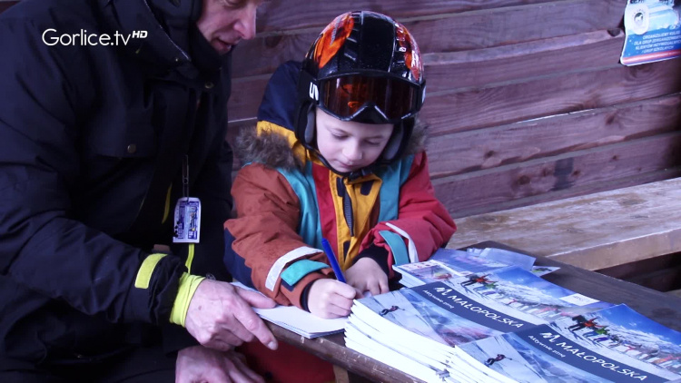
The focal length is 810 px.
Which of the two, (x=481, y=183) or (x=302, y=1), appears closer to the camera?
(x=302, y=1)

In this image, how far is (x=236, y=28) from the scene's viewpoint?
6.65ft

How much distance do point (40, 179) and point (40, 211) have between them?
2.9 inches

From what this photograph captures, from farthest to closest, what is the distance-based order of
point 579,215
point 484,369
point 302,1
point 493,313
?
point 579,215
point 302,1
point 493,313
point 484,369

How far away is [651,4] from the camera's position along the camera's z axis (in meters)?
4.06

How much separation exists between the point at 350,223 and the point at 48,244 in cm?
80

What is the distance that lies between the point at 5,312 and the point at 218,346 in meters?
0.51

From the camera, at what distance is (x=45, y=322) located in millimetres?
1970

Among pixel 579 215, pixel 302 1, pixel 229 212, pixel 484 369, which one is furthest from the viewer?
pixel 579 215

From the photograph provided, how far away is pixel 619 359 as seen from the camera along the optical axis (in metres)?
1.50

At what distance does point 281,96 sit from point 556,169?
2236mm

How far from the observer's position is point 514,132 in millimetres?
3910

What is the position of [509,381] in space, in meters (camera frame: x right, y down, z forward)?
(0.28, 0.32, 1.36)

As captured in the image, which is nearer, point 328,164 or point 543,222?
point 328,164

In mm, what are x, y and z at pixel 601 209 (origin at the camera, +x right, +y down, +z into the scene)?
(1180, 80, 3682)

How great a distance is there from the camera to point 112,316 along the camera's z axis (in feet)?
6.06

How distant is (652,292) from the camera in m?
2.02

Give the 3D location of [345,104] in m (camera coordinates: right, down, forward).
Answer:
(0.01, -0.22, 2.04)

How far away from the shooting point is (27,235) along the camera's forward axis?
1804 millimetres

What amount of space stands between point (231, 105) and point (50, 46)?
3.82 feet

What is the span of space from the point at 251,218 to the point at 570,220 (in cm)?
190

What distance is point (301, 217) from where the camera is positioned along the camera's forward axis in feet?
7.29

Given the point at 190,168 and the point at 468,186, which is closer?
the point at 190,168
